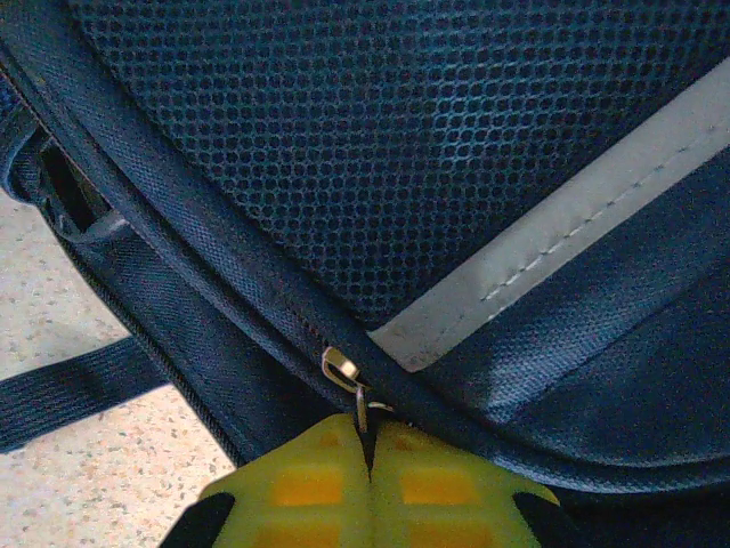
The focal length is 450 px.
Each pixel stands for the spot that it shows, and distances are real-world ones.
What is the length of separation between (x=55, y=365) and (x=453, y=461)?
18.8 cm

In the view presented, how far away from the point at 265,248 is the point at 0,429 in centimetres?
17.6

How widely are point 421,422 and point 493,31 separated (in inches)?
2.90

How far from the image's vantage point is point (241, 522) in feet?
0.187

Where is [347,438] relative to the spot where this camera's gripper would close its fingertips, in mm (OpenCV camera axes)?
(-5, -6, -12)

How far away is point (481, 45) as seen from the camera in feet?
0.255

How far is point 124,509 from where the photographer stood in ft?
0.602

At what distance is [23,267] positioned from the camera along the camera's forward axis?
19.7 cm

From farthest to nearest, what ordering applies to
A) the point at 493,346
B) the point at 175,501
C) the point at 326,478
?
the point at 175,501
the point at 493,346
the point at 326,478

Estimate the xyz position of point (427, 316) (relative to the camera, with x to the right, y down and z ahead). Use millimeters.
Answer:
(12, 7, 88)

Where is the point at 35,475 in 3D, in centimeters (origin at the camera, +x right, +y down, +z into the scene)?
(-14.5, 8.6, 19.4)

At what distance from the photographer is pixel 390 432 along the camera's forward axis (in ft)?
0.273

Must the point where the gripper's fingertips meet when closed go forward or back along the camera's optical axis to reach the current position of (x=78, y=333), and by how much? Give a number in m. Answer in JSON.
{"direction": "forward", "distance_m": 0.097}

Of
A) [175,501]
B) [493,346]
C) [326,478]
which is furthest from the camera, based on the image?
[175,501]

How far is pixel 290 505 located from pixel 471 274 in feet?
0.165

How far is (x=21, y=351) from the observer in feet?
0.645

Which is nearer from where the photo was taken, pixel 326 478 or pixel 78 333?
pixel 326 478

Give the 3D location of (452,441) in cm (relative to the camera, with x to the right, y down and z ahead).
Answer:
(1.7, 3.3, 8.9)

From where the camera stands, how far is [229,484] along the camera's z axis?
6.6cm

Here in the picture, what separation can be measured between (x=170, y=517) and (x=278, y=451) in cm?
13.8

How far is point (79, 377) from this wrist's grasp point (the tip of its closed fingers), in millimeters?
154

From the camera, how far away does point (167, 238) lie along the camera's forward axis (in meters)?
0.092

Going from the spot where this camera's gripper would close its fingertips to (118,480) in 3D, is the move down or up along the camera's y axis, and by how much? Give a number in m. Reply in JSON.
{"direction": "down", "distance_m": 0.049}

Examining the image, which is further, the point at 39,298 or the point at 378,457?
the point at 39,298

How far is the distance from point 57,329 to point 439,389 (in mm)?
180

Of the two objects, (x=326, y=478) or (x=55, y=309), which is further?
(x=55, y=309)

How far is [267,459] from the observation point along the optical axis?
73 millimetres
